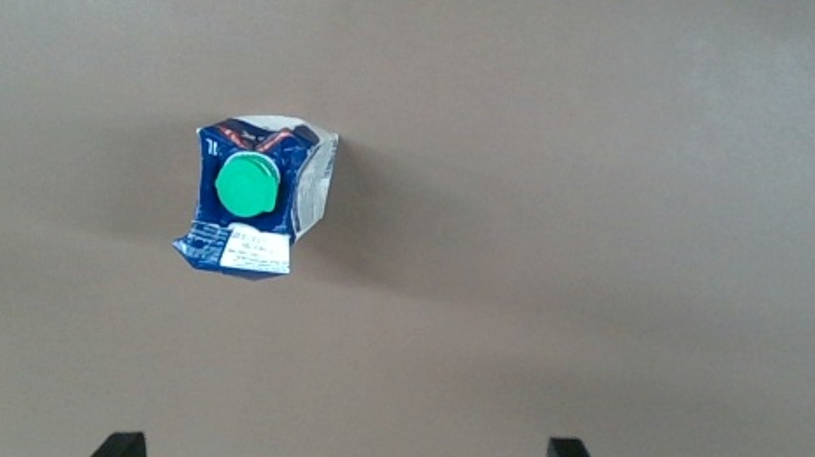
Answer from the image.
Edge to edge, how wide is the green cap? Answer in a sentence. I'd say 0.035 meters.
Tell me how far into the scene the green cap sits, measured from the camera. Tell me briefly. 0.365 meters.
